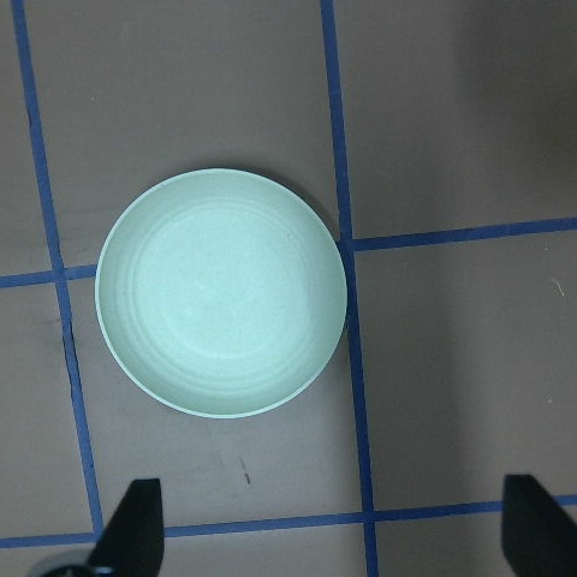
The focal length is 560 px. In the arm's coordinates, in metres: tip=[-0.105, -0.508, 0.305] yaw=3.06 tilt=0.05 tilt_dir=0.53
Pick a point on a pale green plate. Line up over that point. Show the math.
Pale green plate: pixel (219, 291)
Where the gripper would land: (314, 311)
Error right in the picture: about -0.080 m
Error up in the picture: about 0.017 m
Picture right, in the arm's axes = (cos(yaw), sin(yaw)) = (cos(3.06), sin(3.06)) = (-0.997, 0.082)
Picture up, in the arm's axes = (-sin(yaw), cos(yaw)) = (-0.082, -0.997)
Move = error right * picture right + error up * picture up = -0.080 * (-0.997, 0.082) + 0.017 * (-0.082, -0.997) = (0.078, -0.024) m
New position = tip + move = (-0.105, -0.508) + (0.078, -0.024) = (-0.027, -0.532) m
Distance to move = sqrt(0.078^2 + (-0.024)^2) = 0.082 m
Lined up to begin with (within 0.02 m)? 0.082 >= 0.02, so no
